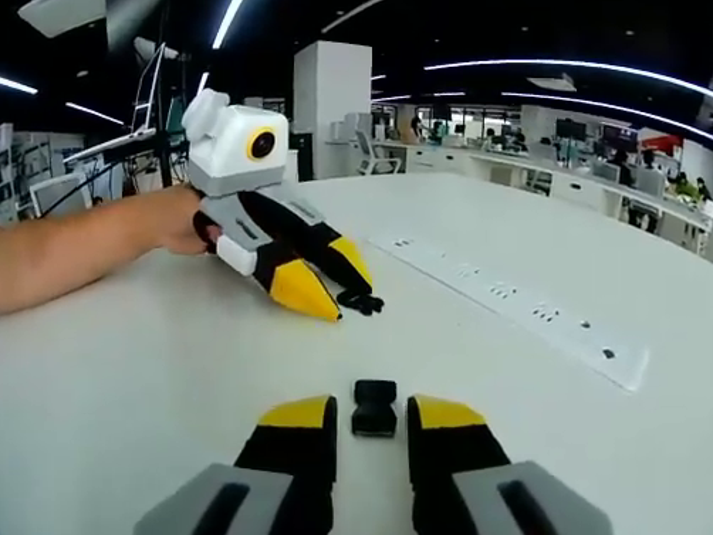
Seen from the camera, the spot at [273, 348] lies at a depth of 0.17 m.
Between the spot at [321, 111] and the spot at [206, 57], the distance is 2.40 m.
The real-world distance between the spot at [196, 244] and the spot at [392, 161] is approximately 3.13 m.
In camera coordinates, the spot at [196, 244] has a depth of 0.24 m.
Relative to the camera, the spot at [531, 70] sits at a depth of 3.60 m.
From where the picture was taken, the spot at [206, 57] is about 3.70 m away.
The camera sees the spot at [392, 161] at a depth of 3.11 m.
